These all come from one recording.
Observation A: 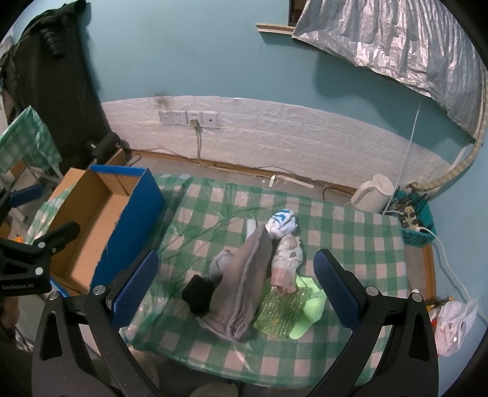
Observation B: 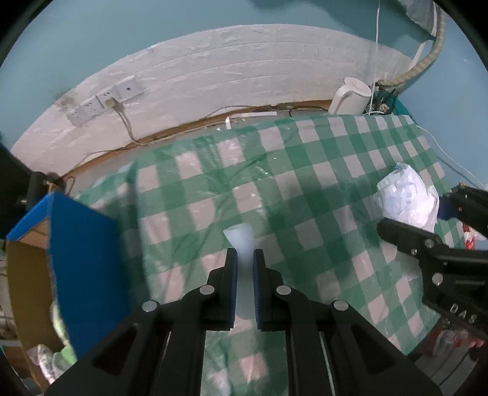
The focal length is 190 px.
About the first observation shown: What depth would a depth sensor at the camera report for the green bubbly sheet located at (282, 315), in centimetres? 27.6 centimetres
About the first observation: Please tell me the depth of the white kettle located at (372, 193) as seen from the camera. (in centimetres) 63.3 centimetres
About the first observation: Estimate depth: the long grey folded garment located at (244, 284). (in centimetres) 26.2 centimetres
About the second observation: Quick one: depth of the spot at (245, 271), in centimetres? 11.4 centimetres
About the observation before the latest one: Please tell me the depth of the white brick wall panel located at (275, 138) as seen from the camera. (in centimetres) 80.9 centimetres
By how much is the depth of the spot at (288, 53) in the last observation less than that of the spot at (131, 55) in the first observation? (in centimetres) 11.1 centimetres
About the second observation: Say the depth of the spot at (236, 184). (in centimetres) 23.1 centimetres
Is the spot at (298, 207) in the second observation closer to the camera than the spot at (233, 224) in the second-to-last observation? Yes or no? Yes
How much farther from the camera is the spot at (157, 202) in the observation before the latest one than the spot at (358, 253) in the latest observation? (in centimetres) 19.5 centimetres
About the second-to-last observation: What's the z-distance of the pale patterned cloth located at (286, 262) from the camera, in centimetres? 31.6 centimetres
